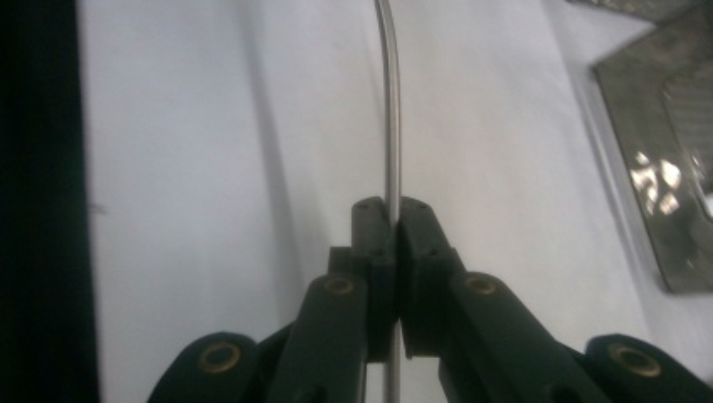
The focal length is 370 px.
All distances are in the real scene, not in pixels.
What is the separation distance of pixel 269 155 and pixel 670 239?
221mm

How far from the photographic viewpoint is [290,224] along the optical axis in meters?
0.127

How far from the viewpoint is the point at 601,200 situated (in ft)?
0.676

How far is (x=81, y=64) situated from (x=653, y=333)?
28.6 cm

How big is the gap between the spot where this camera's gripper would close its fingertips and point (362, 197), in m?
0.031

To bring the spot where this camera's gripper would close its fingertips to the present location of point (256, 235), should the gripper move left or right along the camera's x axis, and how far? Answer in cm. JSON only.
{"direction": "left", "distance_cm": 4.2}

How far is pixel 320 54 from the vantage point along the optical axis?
149mm

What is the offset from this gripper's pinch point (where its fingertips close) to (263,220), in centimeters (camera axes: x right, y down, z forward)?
(-4.0, 0.0, 1.1)

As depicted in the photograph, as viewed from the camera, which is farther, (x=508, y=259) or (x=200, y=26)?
(x=508, y=259)

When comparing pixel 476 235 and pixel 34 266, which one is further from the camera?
pixel 476 235

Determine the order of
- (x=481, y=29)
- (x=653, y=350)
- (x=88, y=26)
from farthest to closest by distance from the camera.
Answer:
(x=481, y=29), (x=88, y=26), (x=653, y=350)

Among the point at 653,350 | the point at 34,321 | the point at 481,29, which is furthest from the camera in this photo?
the point at 481,29

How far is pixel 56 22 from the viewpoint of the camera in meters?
0.112

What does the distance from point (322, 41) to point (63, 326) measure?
0.131m

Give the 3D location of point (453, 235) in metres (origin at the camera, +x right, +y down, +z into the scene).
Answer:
(0.041, 0.015, 0.156)

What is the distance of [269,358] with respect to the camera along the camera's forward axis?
6.0 cm

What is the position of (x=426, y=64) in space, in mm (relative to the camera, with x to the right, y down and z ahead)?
(33, -65, 174)

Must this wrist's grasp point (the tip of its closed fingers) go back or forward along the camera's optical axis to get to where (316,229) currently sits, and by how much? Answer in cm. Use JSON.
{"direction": "forward", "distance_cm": 1.9}

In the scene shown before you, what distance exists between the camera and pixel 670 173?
0.200 m

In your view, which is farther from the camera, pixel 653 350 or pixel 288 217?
pixel 288 217

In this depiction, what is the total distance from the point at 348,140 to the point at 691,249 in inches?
7.68

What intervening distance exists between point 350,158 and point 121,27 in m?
0.089

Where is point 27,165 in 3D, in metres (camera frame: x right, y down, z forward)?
(-0.091, -0.010, 0.100)

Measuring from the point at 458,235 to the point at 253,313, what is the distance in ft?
0.293

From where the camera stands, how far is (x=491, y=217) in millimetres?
168

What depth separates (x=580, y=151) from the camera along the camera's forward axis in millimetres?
209

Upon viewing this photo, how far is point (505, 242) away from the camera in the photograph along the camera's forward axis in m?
0.167
